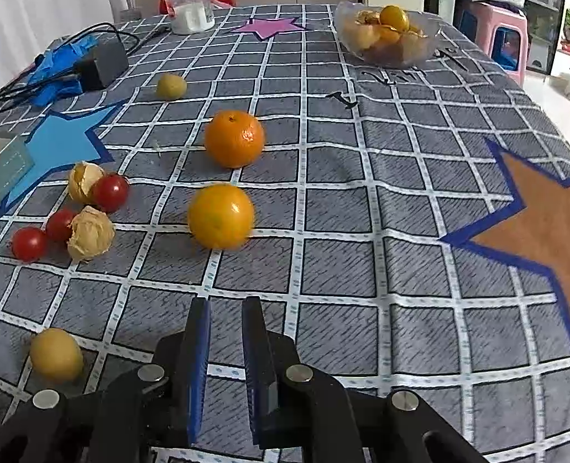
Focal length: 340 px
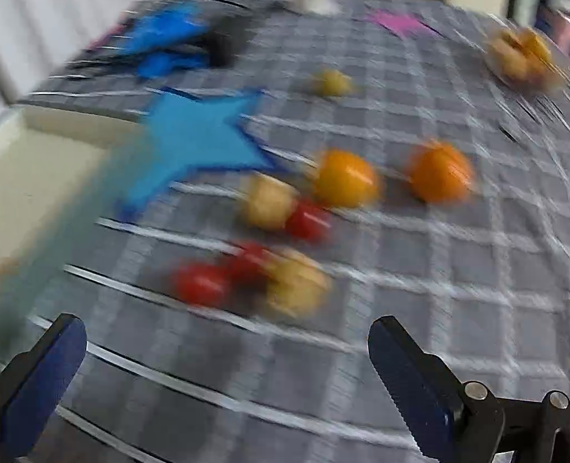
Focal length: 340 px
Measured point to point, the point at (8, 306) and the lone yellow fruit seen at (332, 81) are 10.9in apart.
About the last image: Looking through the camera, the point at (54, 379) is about 2.9in away.
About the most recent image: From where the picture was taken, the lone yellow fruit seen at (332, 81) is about 9.9in away.
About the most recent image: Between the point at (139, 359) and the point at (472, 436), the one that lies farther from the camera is the point at (139, 359).
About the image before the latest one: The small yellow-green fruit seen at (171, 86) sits 10.9in from the camera.
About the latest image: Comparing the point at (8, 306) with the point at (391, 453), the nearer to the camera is the point at (391, 453).
